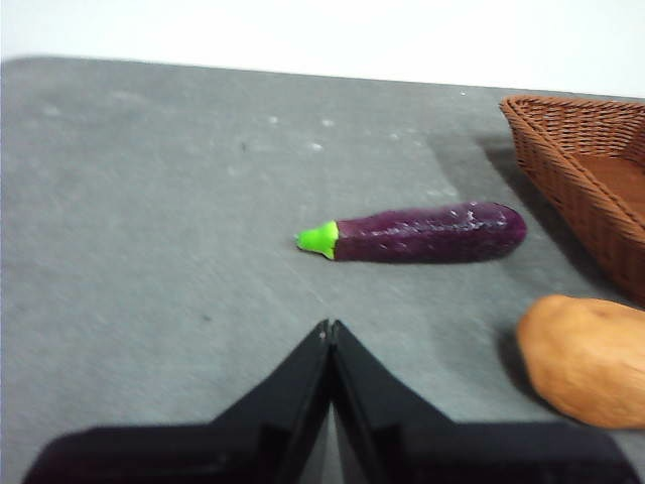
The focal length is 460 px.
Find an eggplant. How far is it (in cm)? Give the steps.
Location: (429, 233)
Opposite edges: (297, 246), (526, 227)
Size in the image = √((526 − 297)² + (246 − 227)²) = 230 px
True size ≈ 17.2 cm
Depth = focal length × true size / size in the image = 460 × 17.2 / 230 = 34.4 cm
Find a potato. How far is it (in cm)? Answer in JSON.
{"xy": [587, 358], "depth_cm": 21.9}
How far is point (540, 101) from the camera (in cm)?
49.5
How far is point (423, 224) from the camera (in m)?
0.324
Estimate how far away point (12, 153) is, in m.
0.412
